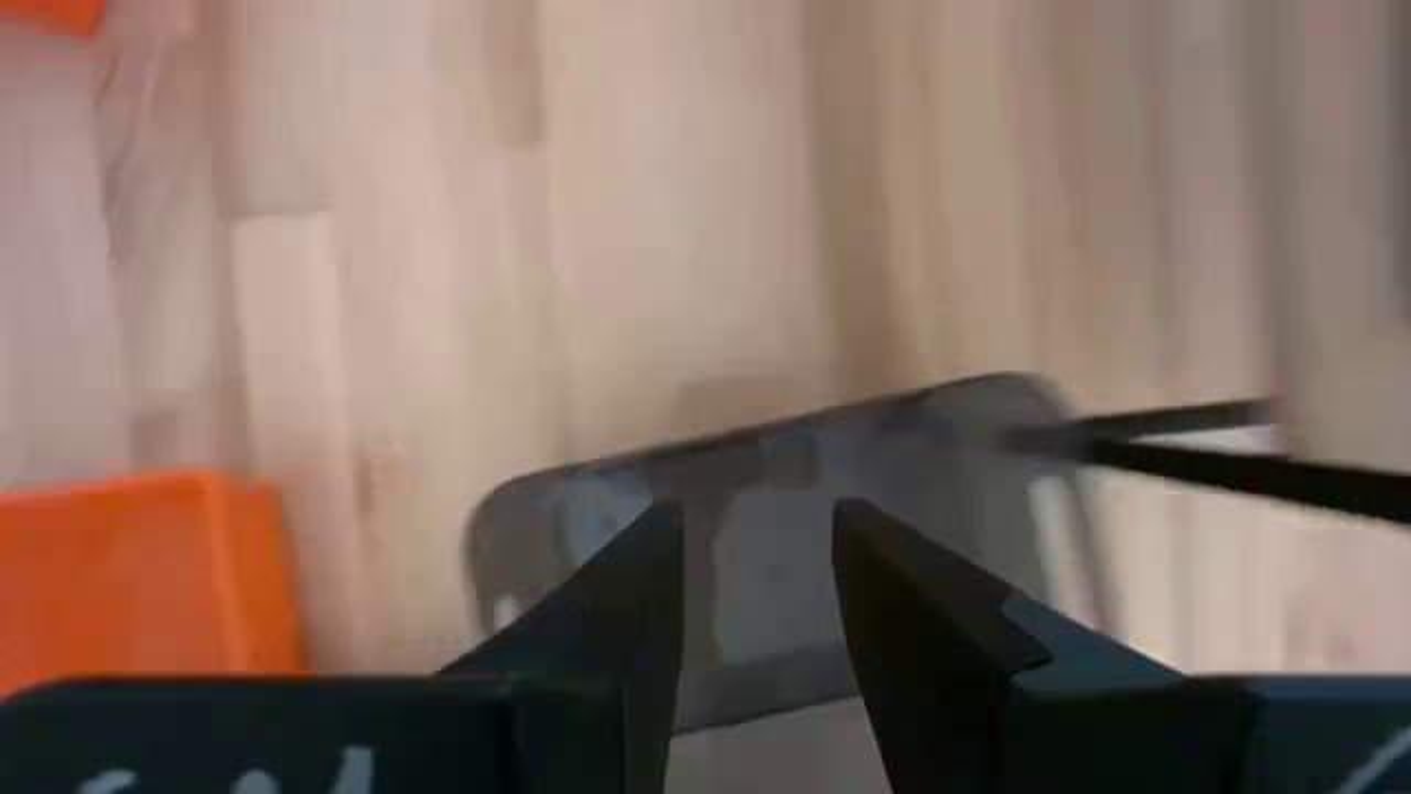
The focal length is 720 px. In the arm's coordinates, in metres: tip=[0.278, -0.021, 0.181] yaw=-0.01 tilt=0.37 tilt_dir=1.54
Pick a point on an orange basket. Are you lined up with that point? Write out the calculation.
Orange basket: at (144, 559)
Where the gripper would land: (720, 450)
Error right in the image ~ -0.241 m
Error up in the image ~ -0.045 m
Image right, in the arm's axes = (cos(yaw), sin(yaw)) = (cos(-0.01), sin(-0.01)) = (1.000, -0.010)
Image up, in the arm's axes = (-sin(yaw), cos(yaw)) = (0.010, 1.000)
Move = error right * image right + error up * image up = -0.241 * (1.000, -0.010) + (-0.045) * (0.010, 1.000) = (-0.241, -0.043) m
Target = tip + move = (0.278, -0.021) + (-0.241, -0.043) = (0.037, -0.064) m
Length of the move = sqrt((-0.241)**2 + (-0.043)**2) = 0.245 m
Lined up (within 0.02 m)? 0.245 >= 0.02, so no
